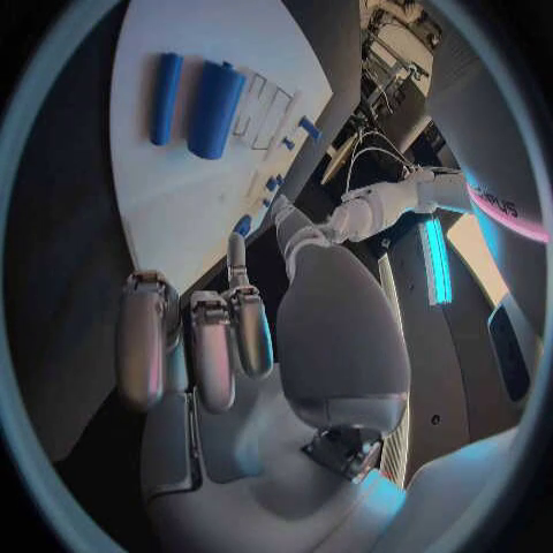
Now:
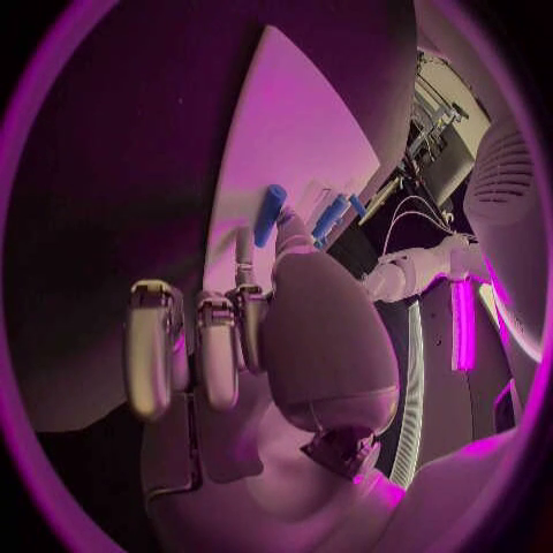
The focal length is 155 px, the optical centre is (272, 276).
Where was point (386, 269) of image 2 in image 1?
[351, 204]
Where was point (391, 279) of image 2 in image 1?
[357, 214]
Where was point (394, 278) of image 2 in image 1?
[360, 213]
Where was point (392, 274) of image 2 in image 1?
[357, 209]
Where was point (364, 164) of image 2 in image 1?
[313, 79]
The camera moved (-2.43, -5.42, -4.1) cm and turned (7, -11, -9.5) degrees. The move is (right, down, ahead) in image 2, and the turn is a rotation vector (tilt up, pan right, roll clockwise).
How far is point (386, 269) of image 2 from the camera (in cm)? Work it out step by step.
Match in image 1: (351, 204)
Lens distortion: too large to triangulate
Estimated depth ≈ 36.0 cm
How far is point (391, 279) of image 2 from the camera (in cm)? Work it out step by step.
Match in image 1: (357, 214)
Lens distortion: too large to triangulate
Estimated depth ≈ 34.7 cm
